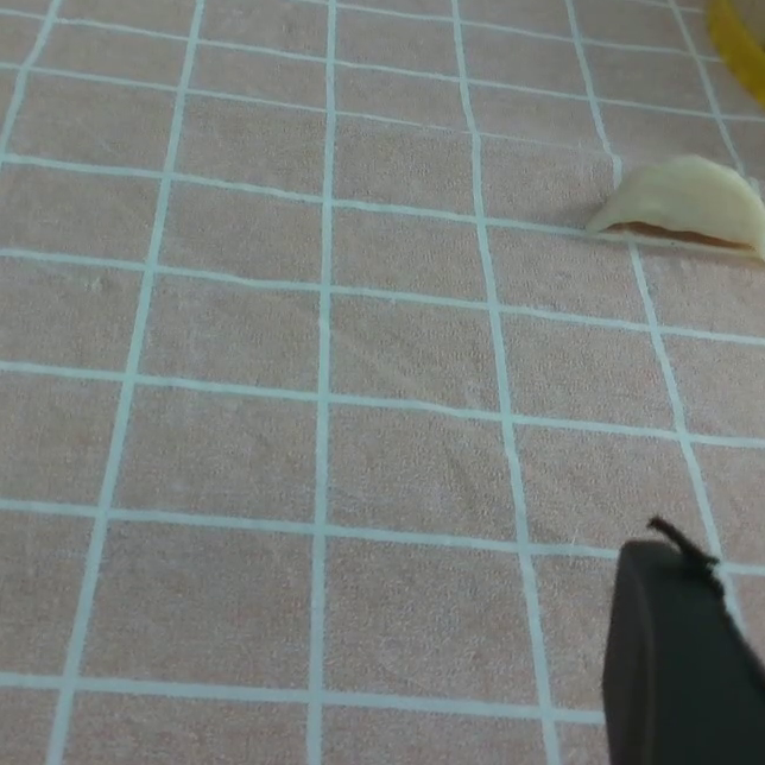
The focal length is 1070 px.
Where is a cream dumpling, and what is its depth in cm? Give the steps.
Pixel: (690, 208)
Endpoints: (681, 237), (697, 155)
Size in the image = √((697 - 681)² + (237 - 155)²) = 84 px
Physical size ≈ 2.6 cm
Distance = focal length × physical size / size in the image = 1070 × 2.6 / 84 = 33.1 cm
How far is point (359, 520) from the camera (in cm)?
24.1
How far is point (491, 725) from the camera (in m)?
0.212
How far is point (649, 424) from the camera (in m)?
0.276
